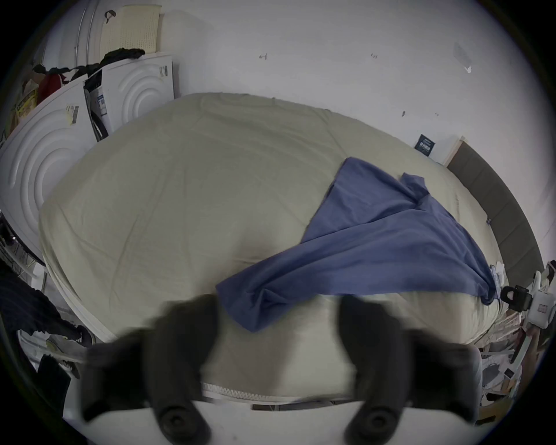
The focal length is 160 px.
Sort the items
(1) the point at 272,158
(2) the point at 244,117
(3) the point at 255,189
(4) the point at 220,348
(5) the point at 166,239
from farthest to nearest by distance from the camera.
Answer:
(2) the point at 244,117
(1) the point at 272,158
(3) the point at 255,189
(5) the point at 166,239
(4) the point at 220,348

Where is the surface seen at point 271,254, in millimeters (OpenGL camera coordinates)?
(-9, -38, -199)

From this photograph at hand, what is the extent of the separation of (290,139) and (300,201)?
8.93 inches

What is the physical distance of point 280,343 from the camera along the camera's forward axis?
0.138 m

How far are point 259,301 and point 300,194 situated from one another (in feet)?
0.595

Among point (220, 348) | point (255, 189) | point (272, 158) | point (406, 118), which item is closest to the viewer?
point (220, 348)

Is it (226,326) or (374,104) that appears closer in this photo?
(226,326)

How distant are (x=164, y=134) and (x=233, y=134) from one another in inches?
8.27

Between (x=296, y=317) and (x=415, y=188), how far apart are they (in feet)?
1.441

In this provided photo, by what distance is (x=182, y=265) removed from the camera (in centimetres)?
17.0

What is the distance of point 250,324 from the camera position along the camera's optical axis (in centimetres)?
13.8

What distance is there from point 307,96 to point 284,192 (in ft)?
3.081

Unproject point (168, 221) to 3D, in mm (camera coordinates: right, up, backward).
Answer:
(-157, 3, -203)

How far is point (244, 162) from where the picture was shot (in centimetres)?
30.4

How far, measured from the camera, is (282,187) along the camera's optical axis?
0.900ft

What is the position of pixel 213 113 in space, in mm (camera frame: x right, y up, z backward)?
(-230, 391, -472)

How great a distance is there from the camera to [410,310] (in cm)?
16.6

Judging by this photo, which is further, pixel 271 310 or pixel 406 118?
pixel 406 118

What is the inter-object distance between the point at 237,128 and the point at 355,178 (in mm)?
333

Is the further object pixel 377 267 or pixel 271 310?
pixel 377 267

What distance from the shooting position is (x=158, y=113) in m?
0.478

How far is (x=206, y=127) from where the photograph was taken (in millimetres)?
392

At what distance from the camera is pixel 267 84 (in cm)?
78.8
